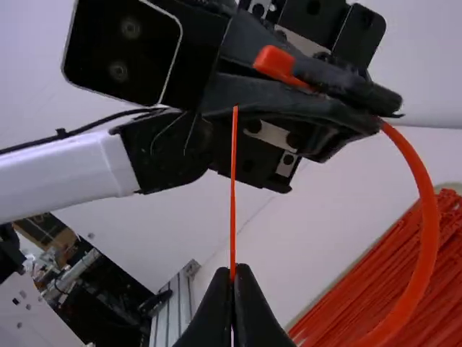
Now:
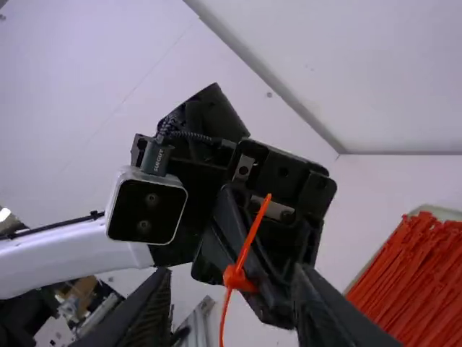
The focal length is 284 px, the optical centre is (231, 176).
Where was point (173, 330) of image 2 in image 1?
[155, 292]
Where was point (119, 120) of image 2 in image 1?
hidden
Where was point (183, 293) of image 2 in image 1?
[168, 255]
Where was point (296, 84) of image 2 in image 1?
hidden
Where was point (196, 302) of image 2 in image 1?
[181, 265]
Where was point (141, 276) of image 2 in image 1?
[124, 235]
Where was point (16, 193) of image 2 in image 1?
out of view
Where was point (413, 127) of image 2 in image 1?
[442, 95]
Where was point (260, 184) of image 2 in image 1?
moved
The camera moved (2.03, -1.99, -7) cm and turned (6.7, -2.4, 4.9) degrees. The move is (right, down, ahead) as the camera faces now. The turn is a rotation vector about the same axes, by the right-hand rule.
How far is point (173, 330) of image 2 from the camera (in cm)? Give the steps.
Match in image 1: (155, 292)
Lens distortion: small
With the camera's turn undone = (155, 292) rotated by (-6.7, 2.4, -4.9) degrees = (176, 337)
Shift in y = 337 - 330 = 7 px, too small to triangulate
Depth ≈ 87.4 cm
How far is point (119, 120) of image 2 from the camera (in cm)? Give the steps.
Match in image 1: hidden, so can't triangulate
Depth ≈ 80.3 cm
